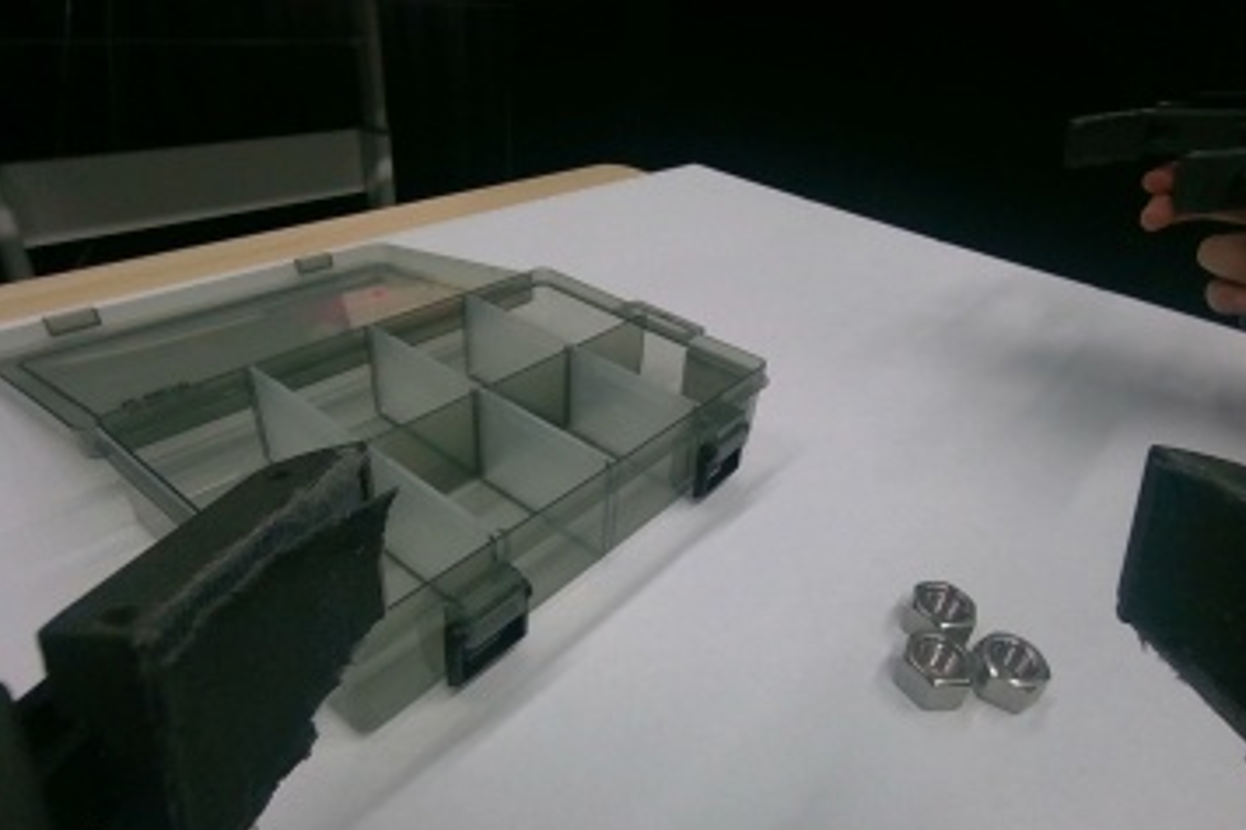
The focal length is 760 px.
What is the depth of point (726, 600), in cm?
25.8
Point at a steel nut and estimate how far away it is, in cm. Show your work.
Location: (932, 670)
Endpoints: (903, 656), (969, 689)
Size in the image = sqrt((969 - 903)**2 + (689 - 656)**2) = 74 px
Real size ~ 2.1 cm
Distance from the camera = focal length * real size / size in the image = 760 * 2.1 / 74 = 21.6 cm
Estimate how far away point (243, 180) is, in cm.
175.2
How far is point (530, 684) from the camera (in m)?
0.22
